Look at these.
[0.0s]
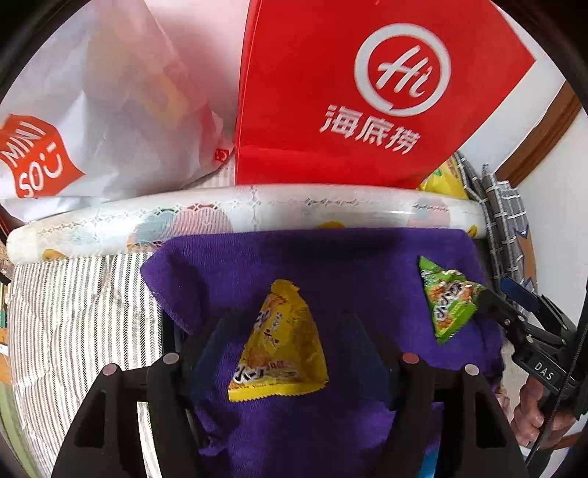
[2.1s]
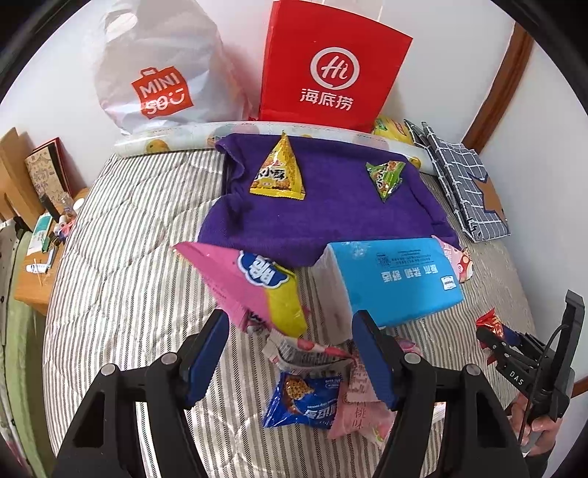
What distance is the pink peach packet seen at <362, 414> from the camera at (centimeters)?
Maybe 15.4 centimeters.

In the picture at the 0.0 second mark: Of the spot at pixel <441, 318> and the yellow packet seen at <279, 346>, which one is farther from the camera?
The spot at pixel <441, 318>, by depth.

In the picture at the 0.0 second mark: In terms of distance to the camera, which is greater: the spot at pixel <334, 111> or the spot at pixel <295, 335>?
The farther one is the spot at pixel <334, 111>.

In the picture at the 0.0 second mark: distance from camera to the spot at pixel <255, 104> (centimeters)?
About 13.6 centimeters from the camera.

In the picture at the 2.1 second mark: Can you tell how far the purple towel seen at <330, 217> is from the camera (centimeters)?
Close to 29.3 centimeters.

